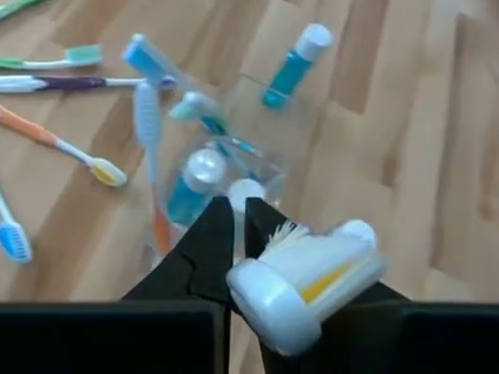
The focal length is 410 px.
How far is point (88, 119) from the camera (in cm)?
38.6
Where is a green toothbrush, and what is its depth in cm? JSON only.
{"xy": [82, 57], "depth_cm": 40.3}
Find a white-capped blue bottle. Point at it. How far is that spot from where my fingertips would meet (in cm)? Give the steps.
Where the fingertips would meet: at (232, 222), depth ~ 11.0 cm
White-capped blue bottle: at (313, 42), depth ~ 35.8 cm
Ahead = object depth - fingertip depth = 35.8 - 11.0 = 24.8 cm
Right of the fingertips ~ 9.5 cm
Down from the fingertips ~ -11.5 cm
Total distance = sqrt(ahead**2 + right**2 + down**2) = sqrt(24.8**2 + 9.5**2 + (-11.5)**2) = 28.9 cm
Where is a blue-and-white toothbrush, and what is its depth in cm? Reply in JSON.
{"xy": [11, 237], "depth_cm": 30.7}
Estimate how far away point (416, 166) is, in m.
0.447
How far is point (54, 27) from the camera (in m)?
0.423
